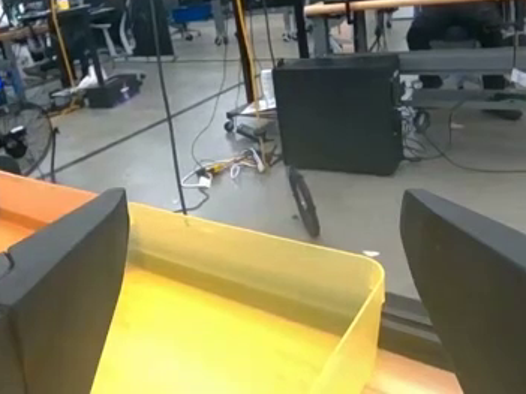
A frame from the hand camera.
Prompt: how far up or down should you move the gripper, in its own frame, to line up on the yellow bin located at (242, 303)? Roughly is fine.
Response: 8 inches down

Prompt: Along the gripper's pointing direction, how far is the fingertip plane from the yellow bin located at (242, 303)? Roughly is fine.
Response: 8 inches

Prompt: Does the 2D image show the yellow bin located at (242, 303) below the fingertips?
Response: yes

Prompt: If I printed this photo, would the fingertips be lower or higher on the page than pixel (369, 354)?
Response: higher

